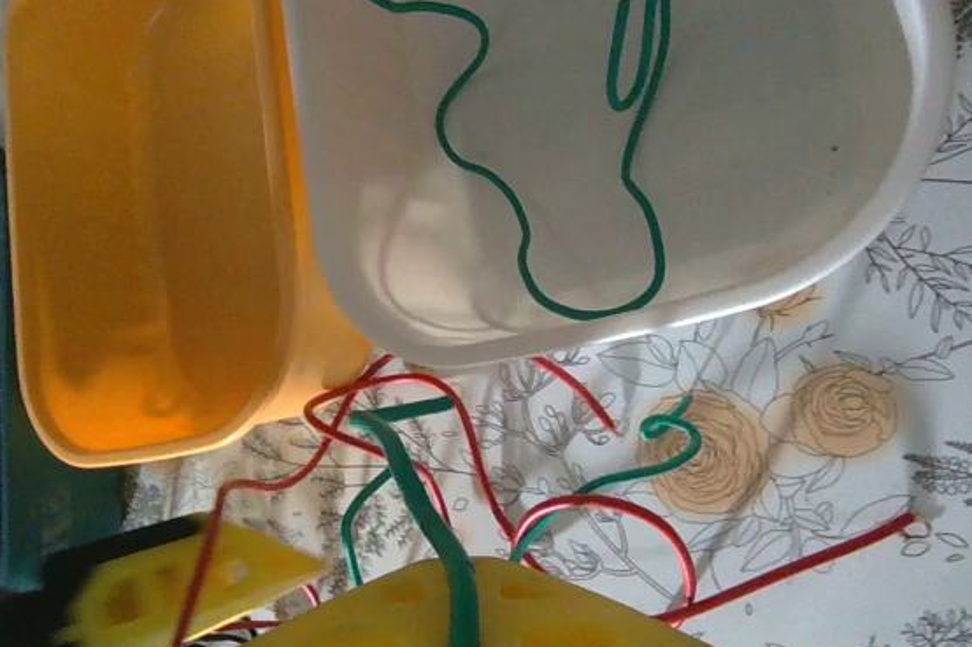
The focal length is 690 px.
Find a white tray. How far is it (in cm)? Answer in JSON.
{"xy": [795, 121], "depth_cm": 19.9}
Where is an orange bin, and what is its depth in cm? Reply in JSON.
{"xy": [179, 323], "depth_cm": 33.5}
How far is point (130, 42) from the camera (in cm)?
35.0
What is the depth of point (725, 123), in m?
0.209
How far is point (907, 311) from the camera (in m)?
0.185
